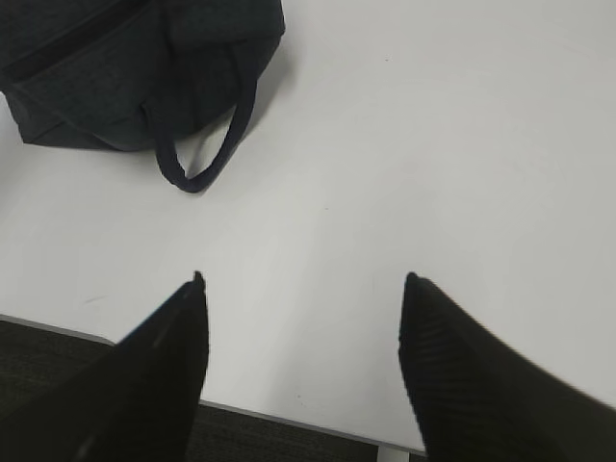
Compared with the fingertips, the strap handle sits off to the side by 1.8 inches to the left.
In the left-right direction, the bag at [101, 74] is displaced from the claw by 5.2 inches to the left.
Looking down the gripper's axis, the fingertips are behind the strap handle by 12.2 inches.
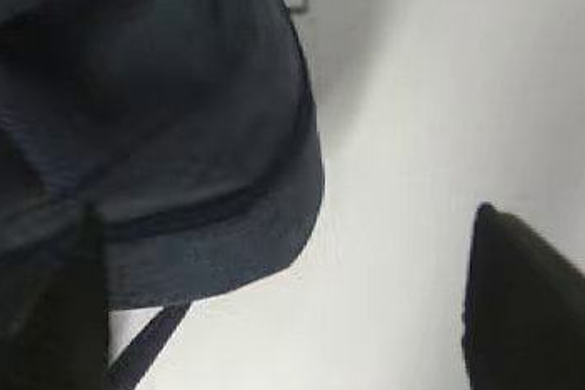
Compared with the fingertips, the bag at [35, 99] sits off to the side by 2.4 inches to the left.
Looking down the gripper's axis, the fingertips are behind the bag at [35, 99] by 3.6 inches.
